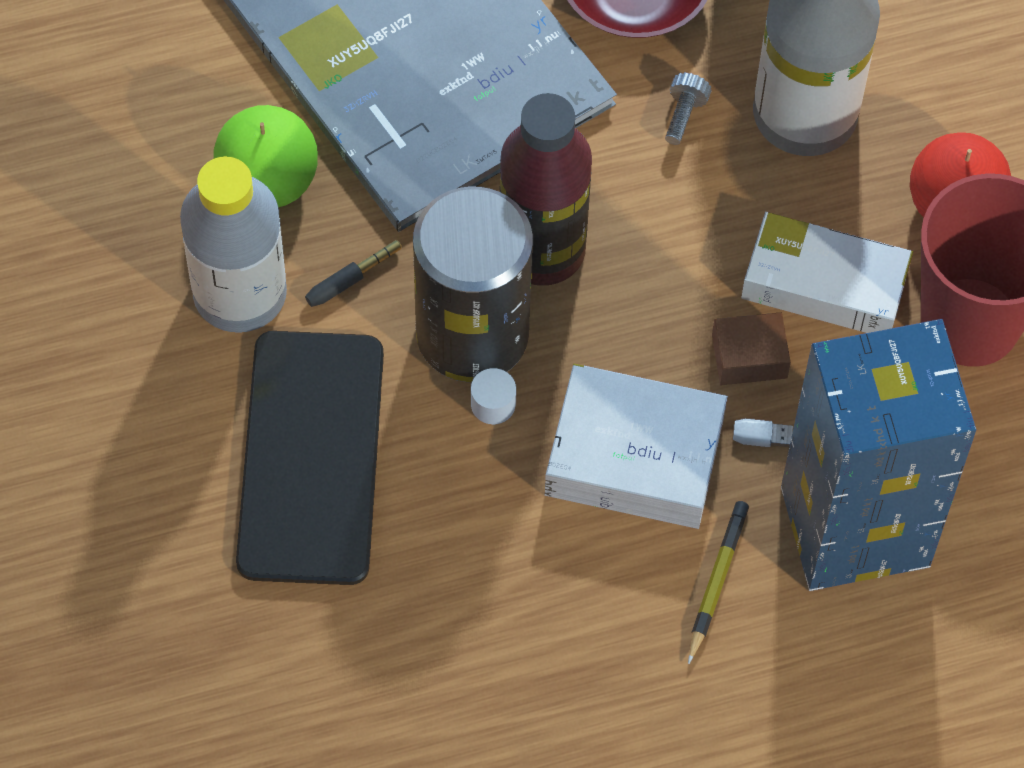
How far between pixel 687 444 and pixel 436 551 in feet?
0.506

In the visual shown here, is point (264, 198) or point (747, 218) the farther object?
point (747, 218)

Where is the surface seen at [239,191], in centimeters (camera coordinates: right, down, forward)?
(-15.0, -10.6, 177.7)

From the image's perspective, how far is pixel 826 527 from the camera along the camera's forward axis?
5.701ft

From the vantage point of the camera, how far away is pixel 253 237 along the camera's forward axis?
1801 mm

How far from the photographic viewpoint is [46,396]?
1.867 m

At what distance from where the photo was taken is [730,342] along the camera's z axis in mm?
1863

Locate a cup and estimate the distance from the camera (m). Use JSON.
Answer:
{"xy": [978, 264], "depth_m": 1.890}

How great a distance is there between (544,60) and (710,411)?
0.856 feet

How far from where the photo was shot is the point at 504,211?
5.854 feet

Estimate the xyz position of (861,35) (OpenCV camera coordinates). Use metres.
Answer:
(0.199, -0.199, 1.842)

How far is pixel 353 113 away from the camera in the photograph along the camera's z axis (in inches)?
76.28

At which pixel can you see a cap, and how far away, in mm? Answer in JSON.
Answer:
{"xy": [493, 396], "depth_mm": 1847}

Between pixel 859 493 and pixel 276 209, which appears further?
pixel 276 209

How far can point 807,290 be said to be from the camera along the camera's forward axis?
6.150 ft

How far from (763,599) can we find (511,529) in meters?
0.148

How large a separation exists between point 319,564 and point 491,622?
0.102 meters

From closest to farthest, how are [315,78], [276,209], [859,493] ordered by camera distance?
[859,493]
[276,209]
[315,78]

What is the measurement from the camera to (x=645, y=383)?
6.041ft
